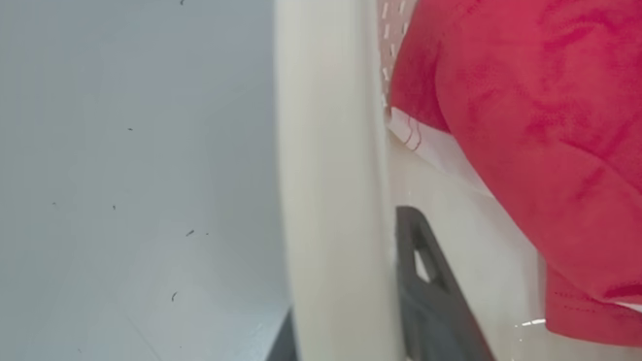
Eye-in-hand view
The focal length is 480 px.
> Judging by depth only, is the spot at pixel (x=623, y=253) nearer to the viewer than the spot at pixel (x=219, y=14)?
yes
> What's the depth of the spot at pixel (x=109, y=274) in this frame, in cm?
24.8
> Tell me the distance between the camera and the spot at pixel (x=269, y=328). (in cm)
24.1
